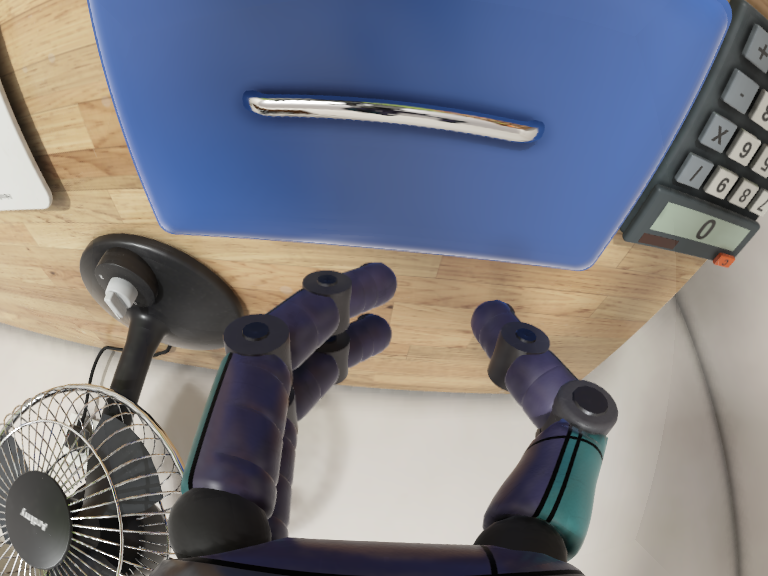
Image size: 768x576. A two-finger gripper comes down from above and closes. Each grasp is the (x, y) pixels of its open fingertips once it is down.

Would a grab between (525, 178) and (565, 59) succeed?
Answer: No

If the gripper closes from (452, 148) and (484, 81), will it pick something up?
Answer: Yes

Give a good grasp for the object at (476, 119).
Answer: [[390, 143], [400, 67]]

